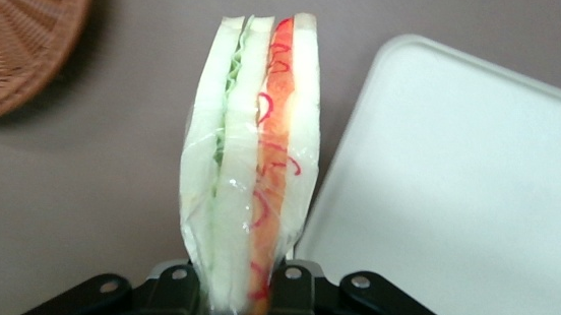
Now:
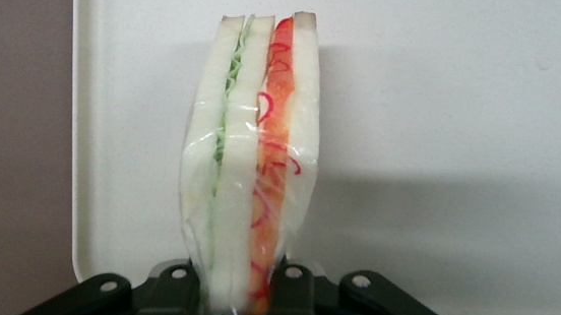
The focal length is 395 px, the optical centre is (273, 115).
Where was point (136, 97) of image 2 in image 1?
[368, 168]
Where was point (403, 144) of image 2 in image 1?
[518, 256]
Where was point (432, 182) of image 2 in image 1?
[526, 283]
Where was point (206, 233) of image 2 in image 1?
moved
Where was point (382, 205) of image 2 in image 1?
[490, 285]
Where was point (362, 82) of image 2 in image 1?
[509, 212]
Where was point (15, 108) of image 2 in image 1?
hidden
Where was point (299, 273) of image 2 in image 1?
on the gripper
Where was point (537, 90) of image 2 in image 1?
out of view
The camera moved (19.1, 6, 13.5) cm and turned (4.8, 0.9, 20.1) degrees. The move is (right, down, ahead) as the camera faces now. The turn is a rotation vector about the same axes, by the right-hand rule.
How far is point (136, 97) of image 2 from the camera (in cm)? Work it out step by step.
Match in image 1: (368, 168)
Lens distortion: small
Without the rotation = (368, 168) rotated by (-4.8, -0.9, -20.1) degrees = (381, 166)
Shift in x = 381 − 136 = 245 px
Pixels from centre = 381 − 273 = 108 px
Depth = (focal length × move right − pixels from centre × move ahead) / shift = (395 × 19.1 − 108 × 13.5) / 245 = (7544.5 − 1458) / 245 = 6086.5 / 245 = 24.8 cm
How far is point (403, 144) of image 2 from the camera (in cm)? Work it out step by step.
Match in image 1: (518, 256)
Lens distortion: small
Without the rotation = (518, 256) rotated by (-4.8, -0.9, -20.1) degrees = (555, 198)
Shift in x = 555 − 403 = 152 px
Pixels from centre = 555 − 273 = 282 px
Depth = (focal length × move right − pixels from centre × move ahead) / shift = (395 × 19.1 − 282 × 13.5) / 152 = (7544.5 − 3807) / 152 = 3737.5 / 152 = 24.6 cm
